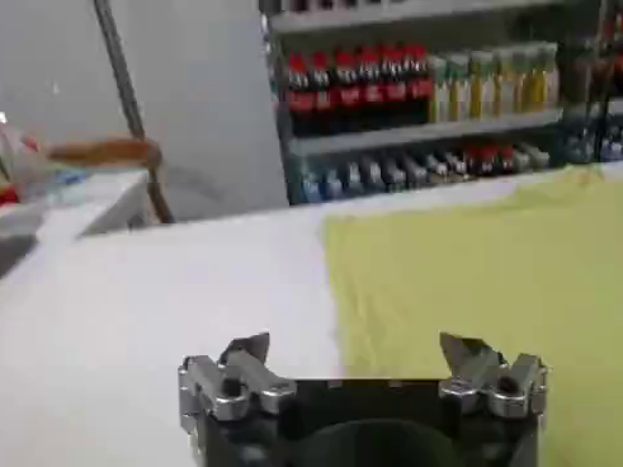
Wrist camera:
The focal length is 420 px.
what is distance of point [248, 37] to the camera
Roughly is fine.
Answer:
1.7 m.
What's the range from the camera to point [85, 155]? Roughly is fine.
Answer:
1.6 m.
Give me the range from the camera to point [532, 289]. Roughly is fine.
Answer:
0.4 m.
Tell me how far into the scene point [17, 321] sits, measured from the camera. Roughly is fine.
Answer:
0.5 m.
